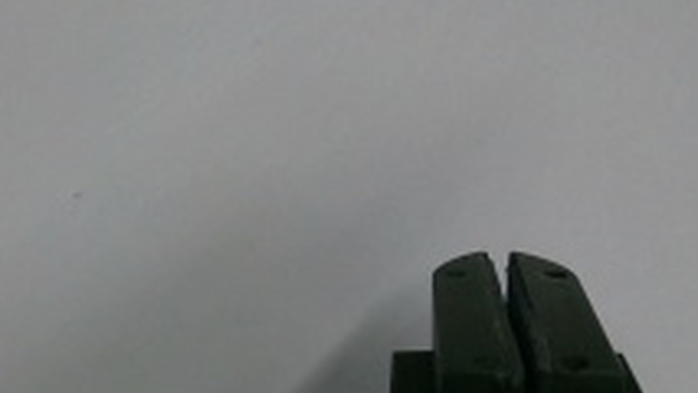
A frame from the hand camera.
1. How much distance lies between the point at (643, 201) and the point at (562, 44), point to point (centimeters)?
4.7
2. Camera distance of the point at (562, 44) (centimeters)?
17.0
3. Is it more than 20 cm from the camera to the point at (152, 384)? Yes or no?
No.
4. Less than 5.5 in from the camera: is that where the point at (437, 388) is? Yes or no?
Yes.
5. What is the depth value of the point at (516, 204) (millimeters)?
143
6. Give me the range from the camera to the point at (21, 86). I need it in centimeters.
15.9
